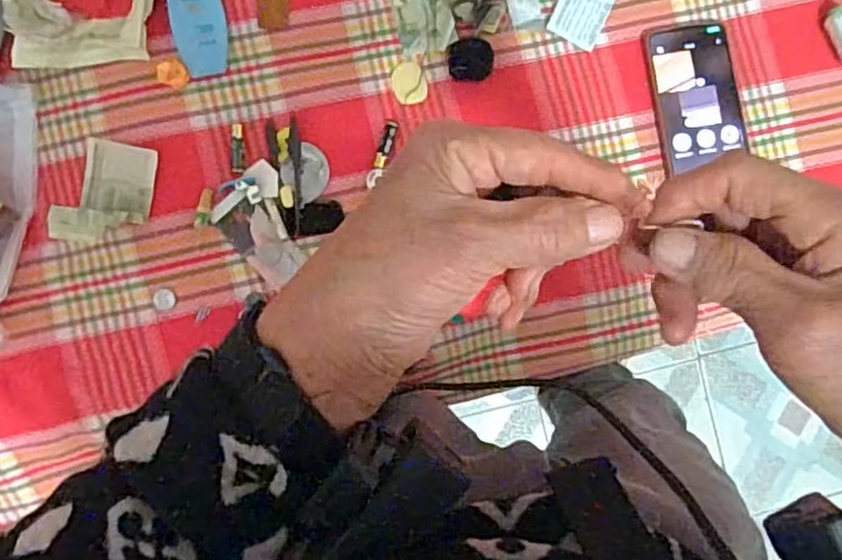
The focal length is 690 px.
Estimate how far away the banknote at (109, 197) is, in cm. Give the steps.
Edge pixels: (49, 207), (151, 207)
Real size ≈ 8.4 cm
Apparent size = 151 - 49 = 102 px
Depth = focal length * real size / apparent size = 690 * 8.4 / 102 = 56.8 cm
